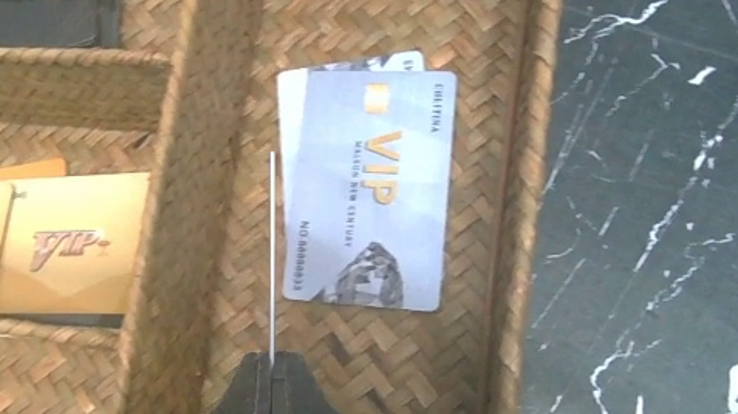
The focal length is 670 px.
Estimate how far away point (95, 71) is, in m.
0.212
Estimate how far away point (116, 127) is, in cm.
26.2
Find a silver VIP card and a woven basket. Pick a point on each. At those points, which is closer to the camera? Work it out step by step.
Silver VIP card: at (365, 192), depth ≈ 23.5 cm
Woven basket: at (189, 183), depth ≈ 20.8 cm
Compare the depths: 20.8 < 23.5
Closer: woven basket
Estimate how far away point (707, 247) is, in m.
0.213
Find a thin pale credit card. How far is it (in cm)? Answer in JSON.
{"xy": [273, 252], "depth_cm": 23.6}
